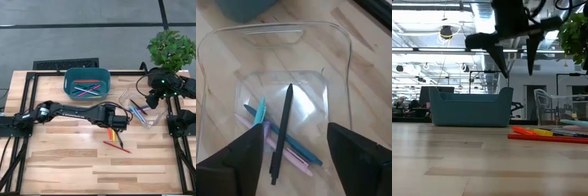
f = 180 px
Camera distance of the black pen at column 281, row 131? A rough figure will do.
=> Approx. 11 inches.
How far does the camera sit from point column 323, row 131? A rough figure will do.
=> Approx. 11 inches.
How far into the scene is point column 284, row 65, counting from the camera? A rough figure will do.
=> Approx. 12 inches.
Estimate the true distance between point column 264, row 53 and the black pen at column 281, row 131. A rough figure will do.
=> Approx. 5 inches.
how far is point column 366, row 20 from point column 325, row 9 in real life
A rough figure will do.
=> Approx. 3 inches.
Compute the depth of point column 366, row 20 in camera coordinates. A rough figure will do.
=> Approx. 12 inches.
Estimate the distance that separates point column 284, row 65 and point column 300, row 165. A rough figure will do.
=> Approx. 6 inches.
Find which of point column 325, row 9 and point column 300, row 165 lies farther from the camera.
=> Point column 325, row 9.
